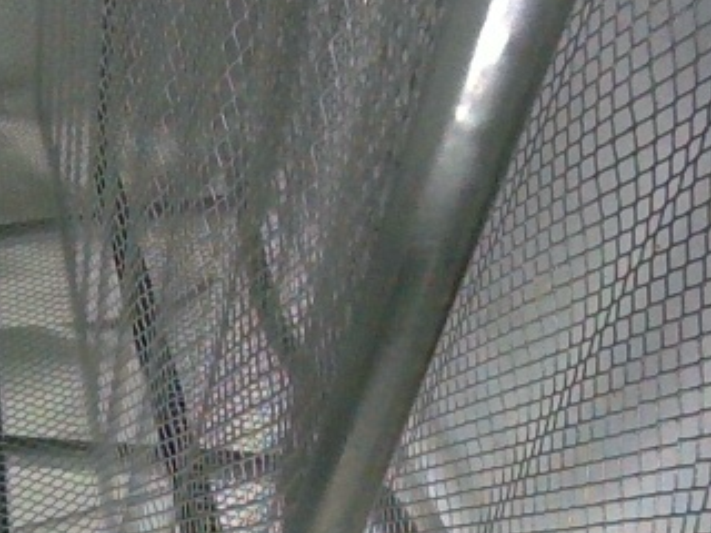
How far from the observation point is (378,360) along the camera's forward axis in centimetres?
8.2

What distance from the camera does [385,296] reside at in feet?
0.263

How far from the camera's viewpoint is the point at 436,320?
0.081 metres

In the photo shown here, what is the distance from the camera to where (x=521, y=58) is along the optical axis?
0.241 feet
